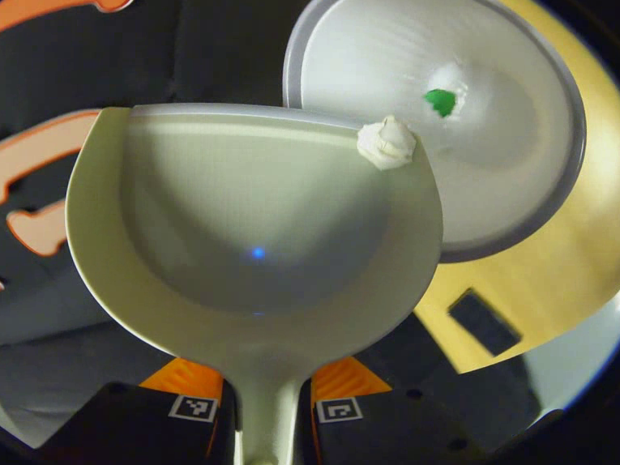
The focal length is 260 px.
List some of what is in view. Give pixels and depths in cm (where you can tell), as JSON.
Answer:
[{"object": "green paper ball", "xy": [440, 100]}, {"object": "white garbage bin", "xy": [562, 172]}, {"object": "white paper ball", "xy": [387, 144]}, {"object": "pale dustpan", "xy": [250, 213], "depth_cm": 14.0}]

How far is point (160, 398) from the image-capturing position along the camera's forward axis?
0.188ft

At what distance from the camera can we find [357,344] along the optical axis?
0.103m

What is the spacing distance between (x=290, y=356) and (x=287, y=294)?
0.045 metres

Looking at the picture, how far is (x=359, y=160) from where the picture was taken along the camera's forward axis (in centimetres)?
14.6

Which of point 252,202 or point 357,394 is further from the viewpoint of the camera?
point 252,202

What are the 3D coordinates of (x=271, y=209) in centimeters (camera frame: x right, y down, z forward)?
(-2.1, -1.5, 14.2)

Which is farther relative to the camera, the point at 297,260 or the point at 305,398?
the point at 297,260

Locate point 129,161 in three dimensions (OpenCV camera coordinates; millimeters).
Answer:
(-100, -46, 115)

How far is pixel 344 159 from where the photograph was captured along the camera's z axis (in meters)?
0.144

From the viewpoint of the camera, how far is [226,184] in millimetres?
133

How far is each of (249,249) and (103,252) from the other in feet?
0.261

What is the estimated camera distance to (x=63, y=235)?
0.345 m

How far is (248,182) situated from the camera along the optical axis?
13.5 centimetres

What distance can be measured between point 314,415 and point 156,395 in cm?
5.2

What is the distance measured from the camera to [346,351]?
101mm

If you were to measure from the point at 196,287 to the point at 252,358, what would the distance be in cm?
5.6
